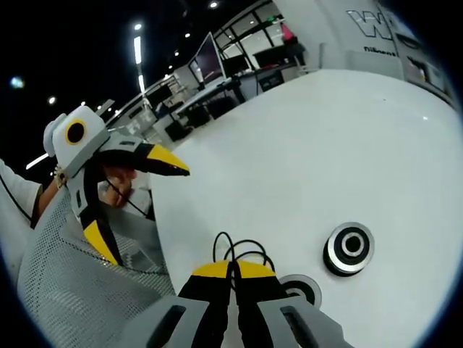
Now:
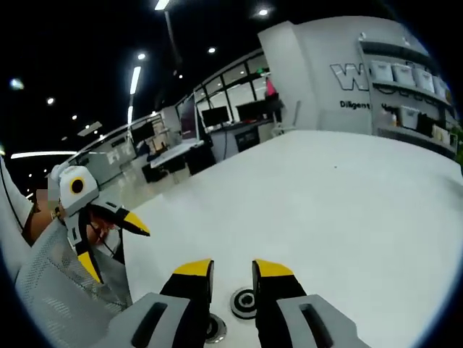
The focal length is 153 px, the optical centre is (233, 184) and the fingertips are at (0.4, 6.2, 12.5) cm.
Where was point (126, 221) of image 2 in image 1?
[151, 159]
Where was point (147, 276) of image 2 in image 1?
[186, 231]
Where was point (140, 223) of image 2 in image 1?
[173, 158]
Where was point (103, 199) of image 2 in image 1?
[115, 141]
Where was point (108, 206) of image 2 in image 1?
[124, 146]
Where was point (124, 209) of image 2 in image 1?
[146, 144]
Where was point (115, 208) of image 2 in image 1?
[133, 146]
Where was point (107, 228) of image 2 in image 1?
[128, 179]
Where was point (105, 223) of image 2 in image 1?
[123, 173]
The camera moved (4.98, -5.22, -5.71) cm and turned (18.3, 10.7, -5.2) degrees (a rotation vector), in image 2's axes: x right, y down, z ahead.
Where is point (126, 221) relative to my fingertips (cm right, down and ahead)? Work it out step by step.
Same point in image 1: (151, 159)
Lens distortion: too large to triangulate
Depth by eye ~ 18.1 cm
Right of the camera ~ -15.6 cm
Down from the camera ~ 5.4 cm
Offset = (right, down, depth) - fingertips = (-15.6, 5.4, 18.1) - (0.4, 6.2, 12.5) = (-16.0, -0.8, 5.6) cm
Would the fingertips close on that exact spot? no
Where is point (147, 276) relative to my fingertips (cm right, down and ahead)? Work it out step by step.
Same point in image 1: (186, 231)
Lens distortion: too large to triangulate
Depth by eye ~ 20.8 cm
Right of the camera ~ -15.6 cm
Down from the camera ~ 16.6 cm
Offset = (right, down, depth) - fingertips = (-15.6, 16.6, 20.8) - (0.4, 6.2, 12.5) = (-16.0, 10.4, 8.3) cm
Would the fingertips close on that exact spot? no
